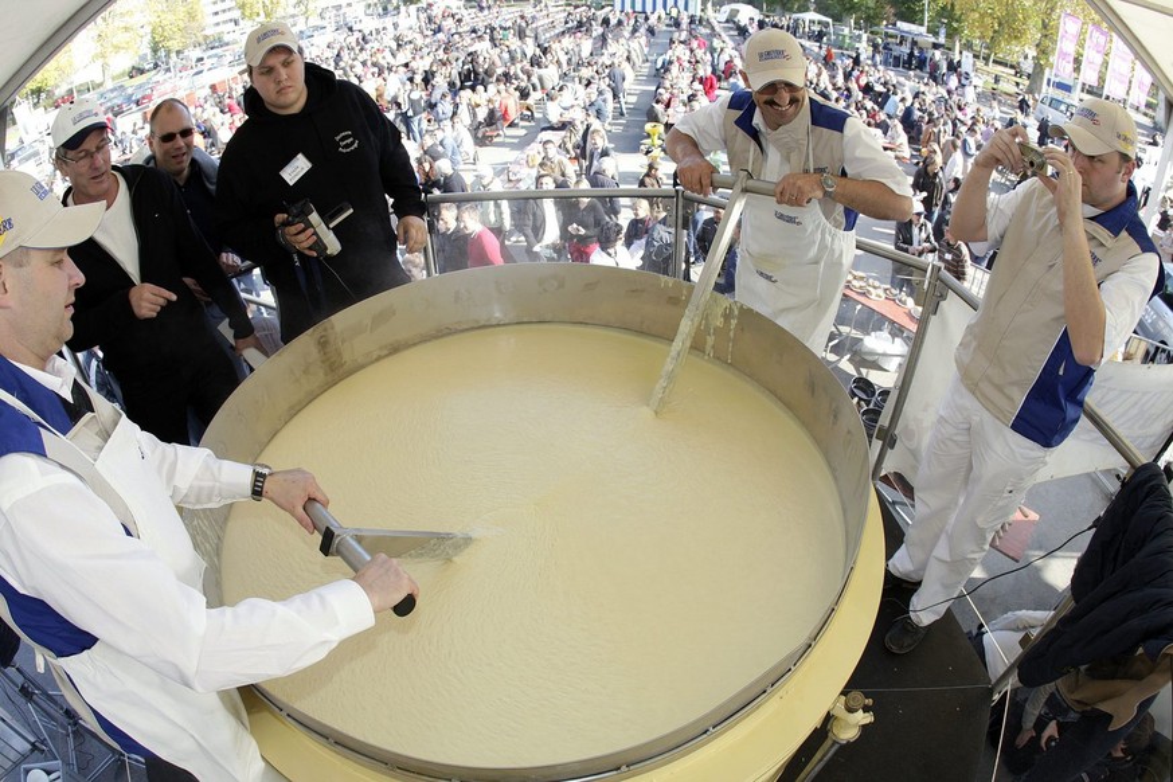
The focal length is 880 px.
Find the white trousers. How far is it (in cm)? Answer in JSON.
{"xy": [961, 499], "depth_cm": 296.7}
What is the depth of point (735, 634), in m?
1.961
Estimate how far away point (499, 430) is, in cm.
262.9
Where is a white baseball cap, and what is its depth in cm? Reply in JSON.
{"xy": [1099, 129], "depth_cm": 238.4}
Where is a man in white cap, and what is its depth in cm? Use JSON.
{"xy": [1025, 344], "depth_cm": 256.2}
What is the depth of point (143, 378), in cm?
321.6
